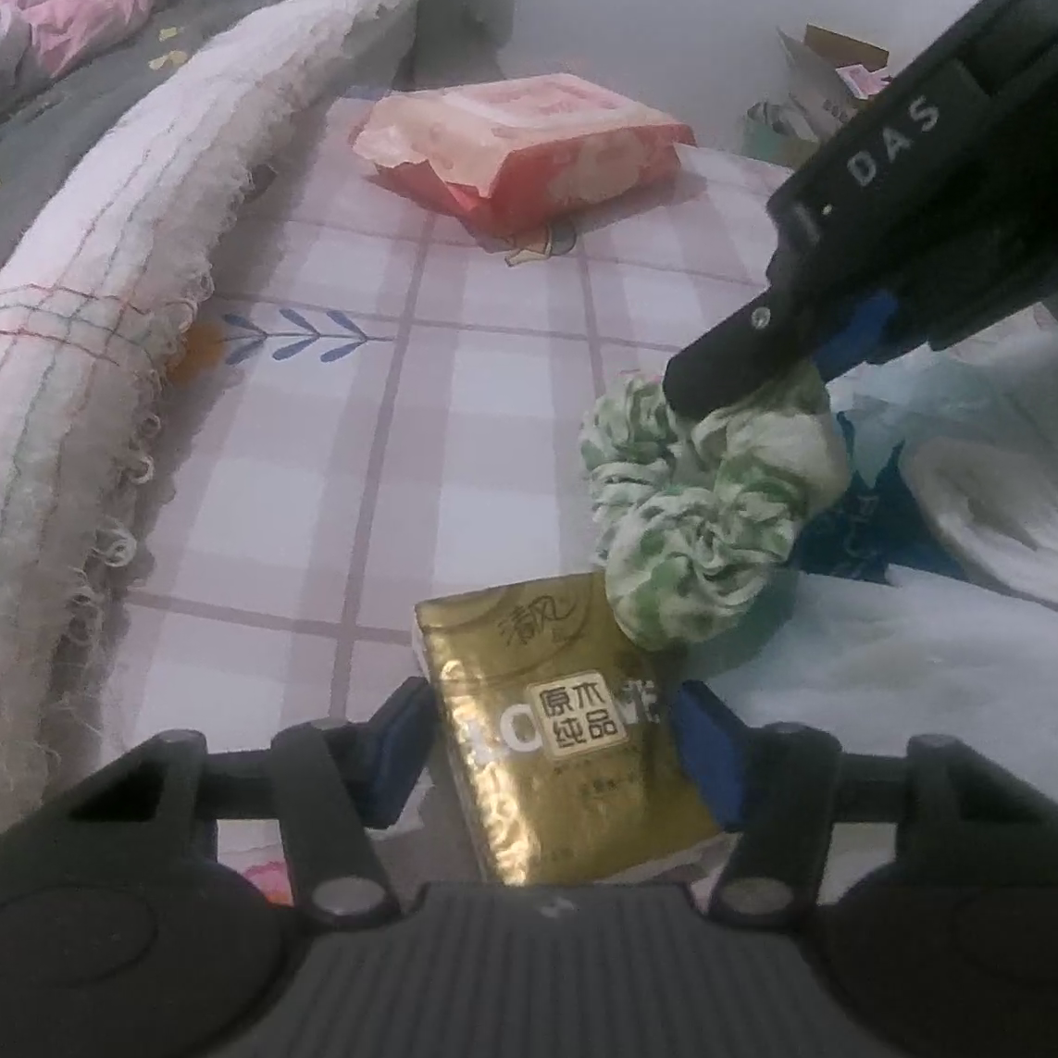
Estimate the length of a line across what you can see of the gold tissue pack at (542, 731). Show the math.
Actual span ≈ 5.0 cm
Endpoints: (452, 760), (660, 695)
Span in pixels = √((660 − 452)² + (760 − 695)²) = 218 px
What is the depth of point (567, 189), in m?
0.338
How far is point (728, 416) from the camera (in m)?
0.142
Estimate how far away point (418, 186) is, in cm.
32.9
